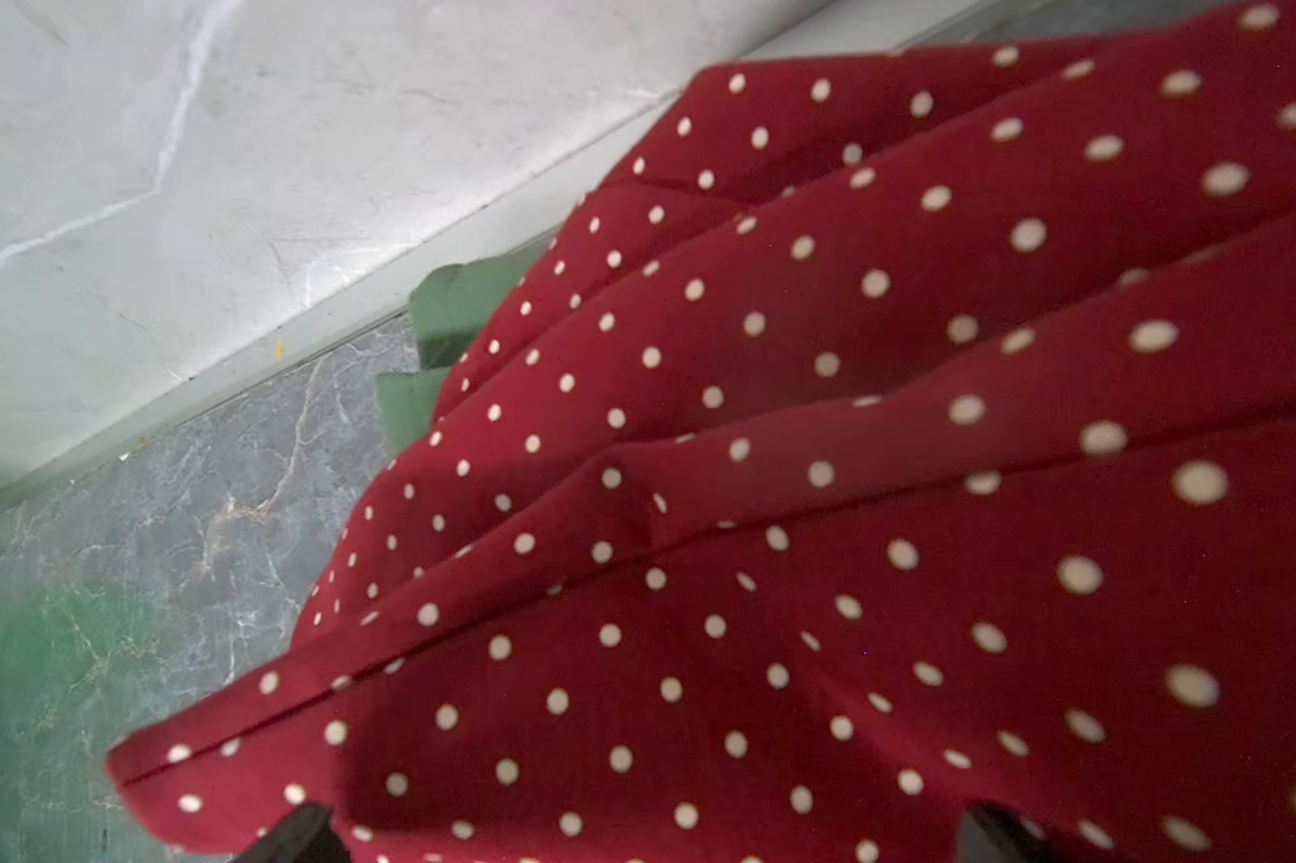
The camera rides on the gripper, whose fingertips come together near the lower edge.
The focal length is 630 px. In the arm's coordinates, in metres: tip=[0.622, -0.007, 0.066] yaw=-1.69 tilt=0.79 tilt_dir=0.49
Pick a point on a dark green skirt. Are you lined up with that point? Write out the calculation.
Dark green skirt: at (450, 312)
Going straight down, the gripper lands at: (770, 760)
Offset right in the image ≈ -0.090 m
Offset up in the image ≈ 0.108 m
Image right, in the arm's axes = (cos(yaw), sin(yaw)) = (cos(-1.69), sin(-1.69)) = (-0.119, -0.993)
Image up, in the arm's axes = (-sin(yaw), cos(yaw)) = (0.993, -0.119)
Move = offset right * image right + offset up * image up = -0.090 * (-0.119, -0.993) + 0.108 * (0.993, -0.119) = (0.118, 0.077) m
Goal = tip + move = (0.622, -0.007) + (0.118, 0.077) = (0.740, 0.070) m
Length of the move = sqrt(0.118^2 + 0.077^2) = 0.141 m
Lined up (within 0.02 m)? 0.141 >= 0.02, so no
